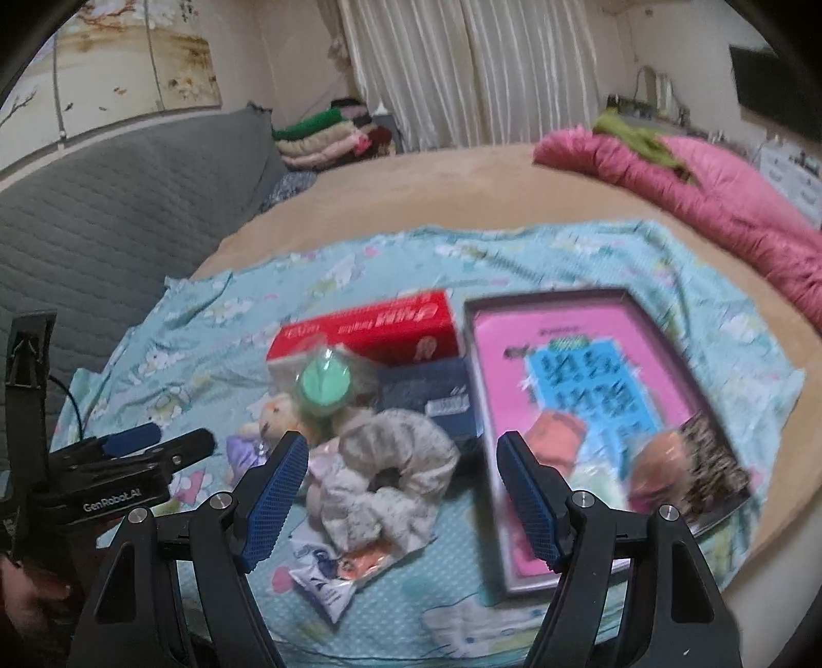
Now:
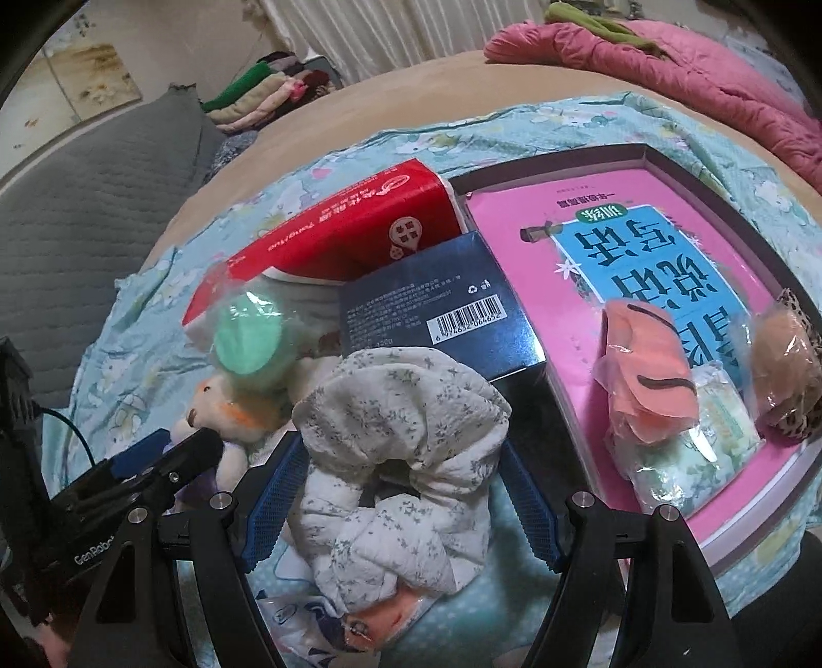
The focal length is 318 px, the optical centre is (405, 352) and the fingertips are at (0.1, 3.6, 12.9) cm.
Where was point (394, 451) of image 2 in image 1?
[394, 462]
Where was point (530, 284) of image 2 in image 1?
[499, 389]
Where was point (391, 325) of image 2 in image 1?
[407, 399]
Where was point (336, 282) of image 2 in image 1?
[379, 364]
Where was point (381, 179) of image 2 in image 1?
[419, 303]
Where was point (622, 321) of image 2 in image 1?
[543, 423]
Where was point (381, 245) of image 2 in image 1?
[410, 351]
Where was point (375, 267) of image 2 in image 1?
[404, 363]
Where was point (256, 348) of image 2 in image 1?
[328, 393]
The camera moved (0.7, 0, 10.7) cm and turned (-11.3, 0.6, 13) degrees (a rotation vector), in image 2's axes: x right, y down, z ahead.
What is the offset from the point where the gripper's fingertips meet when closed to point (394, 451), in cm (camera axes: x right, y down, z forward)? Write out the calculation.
Same point in image 1: (394, 462)
Lens distortion: too large to triangulate
Estimated depth ≈ 9.7 cm
Right of the camera = (x − centre x) × depth / focal length = (394 − 405) × 9.7 / 318 = -0.3 cm
Down from the camera = (y − centre y) × depth / focal length = (451 − 352) × 9.7 / 318 = 3.0 cm
Offset = (right, down, depth) − fingertips = (-0.3, 3.0, 9.7) − (0.1, 3.6, 12.9) = (-0.4, -0.6, -3.2) cm
Between the fingers? maybe
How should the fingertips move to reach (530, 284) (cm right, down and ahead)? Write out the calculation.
Same point in image 1: (499, 389)
Lens distortion: too large to triangulate
Estimated depth ≈ 18.5 cm
Right of the camera ≈ 7.8 cm
Down from the camera ≈ -4.2 cm
Offset = (right, down, depth) − fingertips = (7.8, -4.2, 18.5) − (0.1, 3.6, 12.9) = (7.7, -7.8, 5.6) cm
Between the fingers? no
